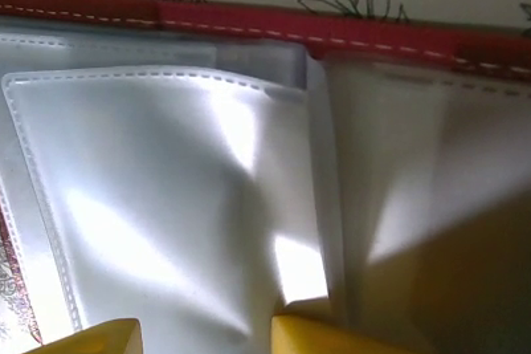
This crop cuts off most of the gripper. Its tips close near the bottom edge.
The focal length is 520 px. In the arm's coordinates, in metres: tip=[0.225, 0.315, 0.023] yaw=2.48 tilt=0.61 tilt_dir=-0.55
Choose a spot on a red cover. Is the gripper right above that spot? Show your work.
Red cover: at (501, 56)
Spot straight below the gripper: (227, 321)
Gap right in the image ≈ 0.032 m
Gap up in the image ≈ 0.057 m
Image right, in the arm's axes = (cos(yaw), sin(yaw)) = (cos(2.48), sin(2.48)) = (-0.789, 0.614)
Image up, in the arm's axes = (-sin(yaw), cos(yaw)) = (-0.614, -0.789)
Move = gap right × image right + gap up × image up = 0.032 × (-0.789, 0.614) + 0.057 × (-0.614, -0.789) = (-0.060, -0.025) m
New position = tip + move = (0.225, 0.315) + (-0.060, -0.025) = (0.165, 0.290) m
Length of the move = √((-0.060)² + (-0.025)²) = 0.065 m
Lined up (within 0.02 m)? 0.065 ≥ 0.02, so no
